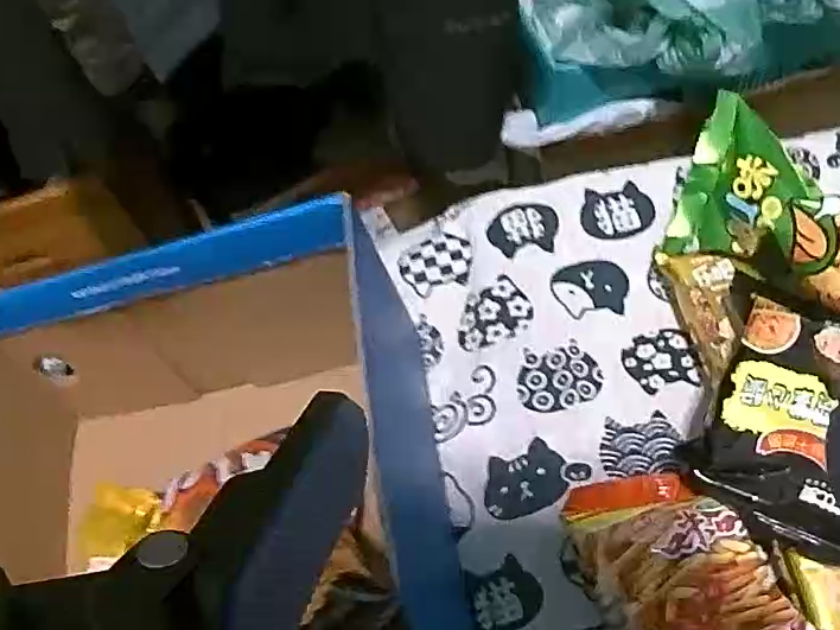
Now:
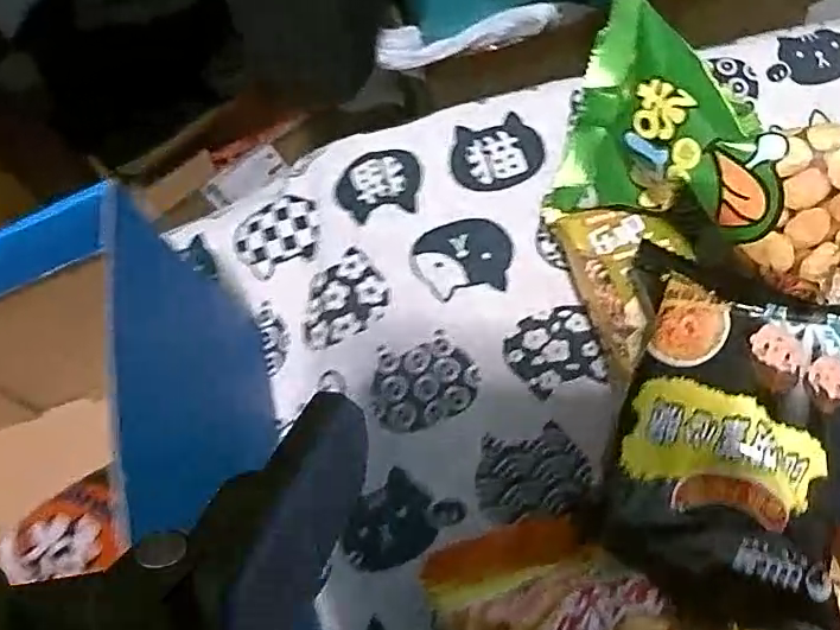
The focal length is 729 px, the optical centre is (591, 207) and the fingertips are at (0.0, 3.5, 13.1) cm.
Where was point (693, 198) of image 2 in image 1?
[774, 242]
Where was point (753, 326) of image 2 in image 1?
[816, 330]
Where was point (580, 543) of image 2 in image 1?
[685, 487]
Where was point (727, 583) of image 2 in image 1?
[795, 514]
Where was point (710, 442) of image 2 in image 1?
[786, 406]
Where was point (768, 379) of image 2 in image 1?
[826, 366]
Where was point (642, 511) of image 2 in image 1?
[735, 456]
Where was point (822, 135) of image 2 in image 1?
out of view
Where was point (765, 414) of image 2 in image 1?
[824, 389]
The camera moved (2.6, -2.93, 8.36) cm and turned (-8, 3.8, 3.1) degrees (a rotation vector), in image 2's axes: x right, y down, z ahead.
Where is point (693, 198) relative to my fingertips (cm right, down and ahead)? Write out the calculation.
Same point in image 1: (774, 242)
Lens distortion: small
Corrected for the turn = (774, 242) rotated by (8, -3.8, -3.1) degrees = (723, 132)
Disparity in y = 132 − 198 = -66 px
Pixels from centre = 132 − 207 = -75 px
Depth = (focal length × move down − pixels from centre × move ahead) ÷ disparity = (729 × (-2.93) − (-75) × 8.36) ÷ (-66) = (-2135.97 − (-627)) ÷ (-66) = -1508.97 ÷ (-66) = 22.9 cm
Right of the camera = (x − centre x) × depth ÷ focal length = (693 − 591) × 22.9 ÷ 729 = 3.2 cm
Down from the camera = (y − centre y) × depth ÷ focal length = (198 − 207) × 22.9 ÷ 729 = -0.3 cm
From the fingertips = (right, down, depth) − fingertips = (3.2, -0.3, 22.9) − (0.0, 3.5, 13.1) = (3.2, -3.8, 9.8) cm
Between the fingers? no
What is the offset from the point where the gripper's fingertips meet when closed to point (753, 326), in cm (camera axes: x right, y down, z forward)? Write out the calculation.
Same point in image 1: (816, 330)
Lens distortion: small
Corrected for the turn = (816, 330) rotated by (8, -3.8, -3.1) degrees = (765, 215)
Disparity in y = 215 − 326 = -111 px
Pixels from centre = 215 − 207 = 8 px
Depth = (focal length × move down − pixels from centre × move ahead) ÷ disparity = (729 × (-2.93) − 8 × 8.36) ÷ (-111) = (-2135.97 − 66.88) ÷ (-111) = -2202.85 ÷ (-111) = 19.8 cm
Right of the camera ≈ 4.6 cm
Down from the camera ≈ 3.3 cm
From the fingertips = (right, down, depth) − fingertips = (4.6, 3.3, 19.8) − (0.0, 3.5, 13.1) = (4.6, -0.2, 6.7) cm
Between the fingers? no
